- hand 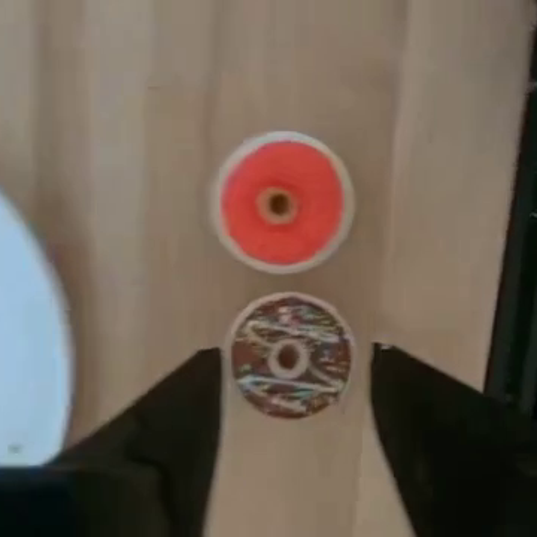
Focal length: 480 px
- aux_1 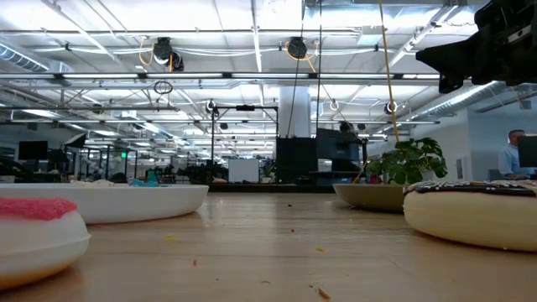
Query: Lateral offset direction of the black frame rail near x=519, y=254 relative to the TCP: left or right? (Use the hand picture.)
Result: right
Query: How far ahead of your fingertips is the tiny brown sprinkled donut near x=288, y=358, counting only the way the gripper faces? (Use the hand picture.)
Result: 6.5 cm
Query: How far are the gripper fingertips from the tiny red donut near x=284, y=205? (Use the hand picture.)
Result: 7.4 cm
